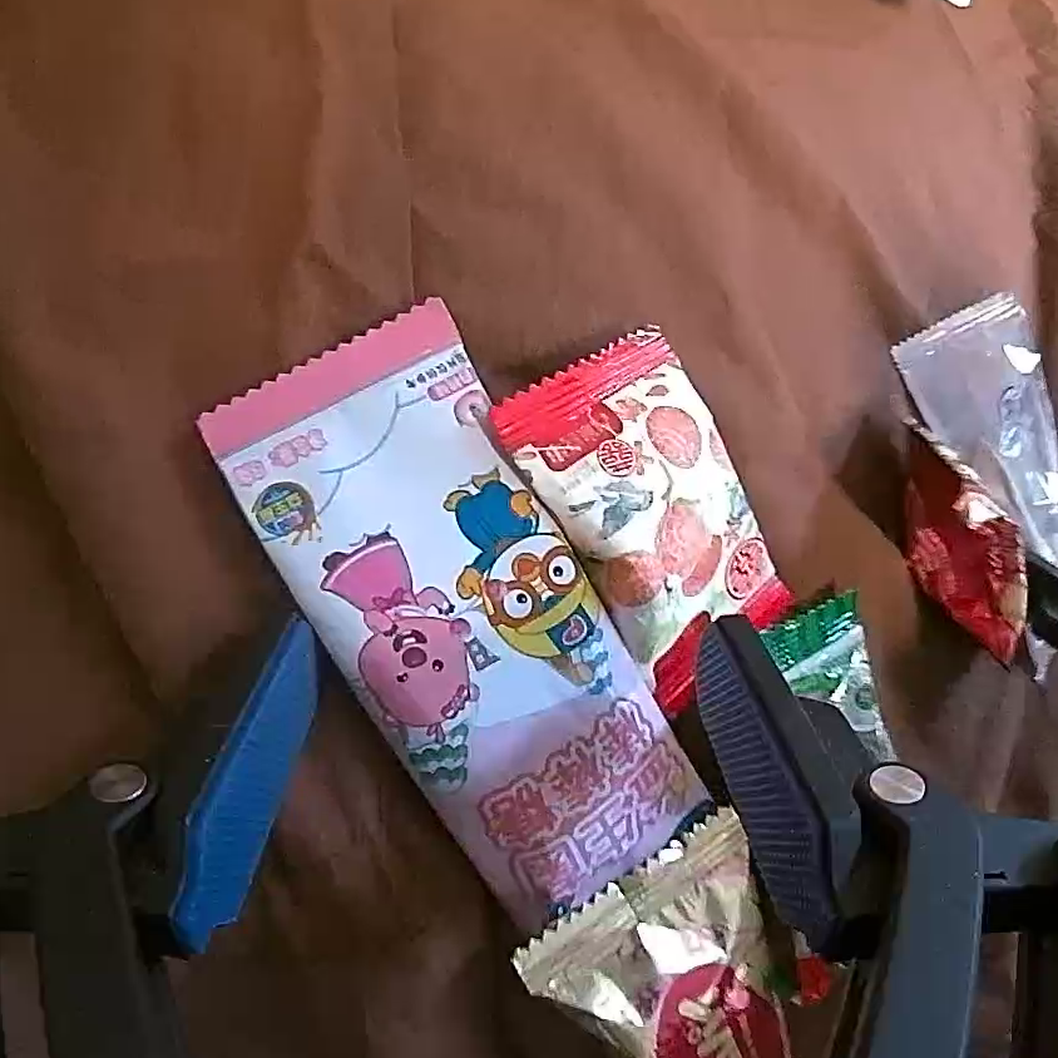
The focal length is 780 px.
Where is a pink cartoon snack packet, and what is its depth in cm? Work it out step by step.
Pixel: (428, 582)
Edges: (347, 685), (578, 559)
Apparent span = √((578 − 347)² + (685 − 559)²) = 263 px
Actual span ≈ 5.3 cm
Depth = focal length × actual span ÷ apparent span = 780 × 5.3 ÷ 263 = 15.7 cm
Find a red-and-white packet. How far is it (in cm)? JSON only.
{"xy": [642, 495], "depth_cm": 16.6}
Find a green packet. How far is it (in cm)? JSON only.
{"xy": [830, 657], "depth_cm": 17.8}
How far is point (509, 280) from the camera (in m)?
0.18
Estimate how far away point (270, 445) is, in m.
0.15
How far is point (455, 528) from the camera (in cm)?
15.3
